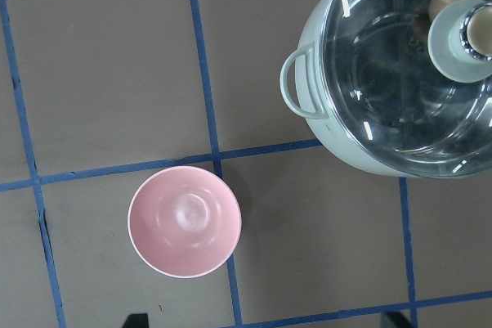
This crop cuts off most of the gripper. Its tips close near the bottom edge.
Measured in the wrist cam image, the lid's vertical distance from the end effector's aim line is 10.6 centimetres up.
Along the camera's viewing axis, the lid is 42.6 centimetres out.
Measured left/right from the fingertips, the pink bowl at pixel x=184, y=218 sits 7.6 centimetres to the left.
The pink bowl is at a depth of 49.6 centimetres.
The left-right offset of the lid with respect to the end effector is 21.9 centimetres to the right.
